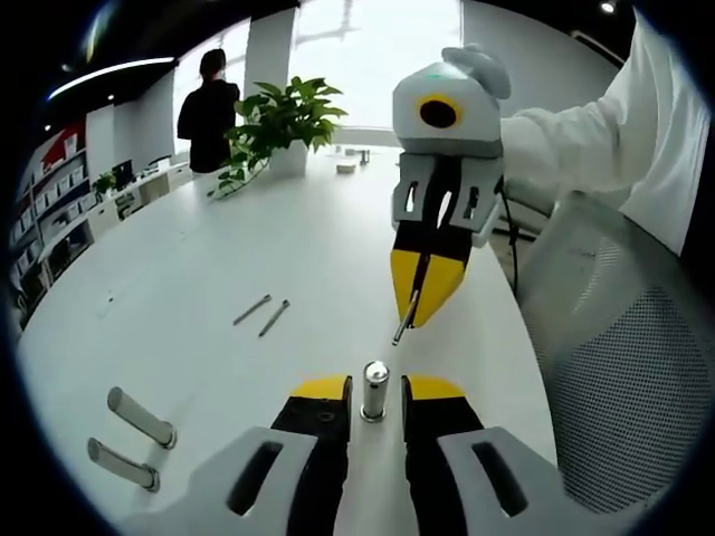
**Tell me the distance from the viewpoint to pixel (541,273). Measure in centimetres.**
24.3

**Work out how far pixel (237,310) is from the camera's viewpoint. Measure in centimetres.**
22.3

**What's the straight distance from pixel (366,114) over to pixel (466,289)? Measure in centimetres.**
233.1

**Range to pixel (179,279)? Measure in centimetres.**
25.6

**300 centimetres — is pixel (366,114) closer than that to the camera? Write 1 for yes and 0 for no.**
1

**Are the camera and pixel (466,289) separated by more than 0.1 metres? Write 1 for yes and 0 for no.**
1

